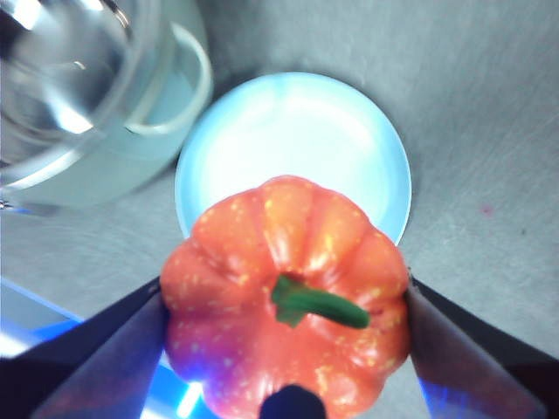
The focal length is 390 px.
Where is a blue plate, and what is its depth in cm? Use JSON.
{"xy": [297, 131], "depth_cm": 36.1}
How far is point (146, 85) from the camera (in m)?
0.24
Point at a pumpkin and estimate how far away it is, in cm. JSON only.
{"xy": [287, 261], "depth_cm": 9.9}
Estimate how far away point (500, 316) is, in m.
0.35
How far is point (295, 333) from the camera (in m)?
0.10
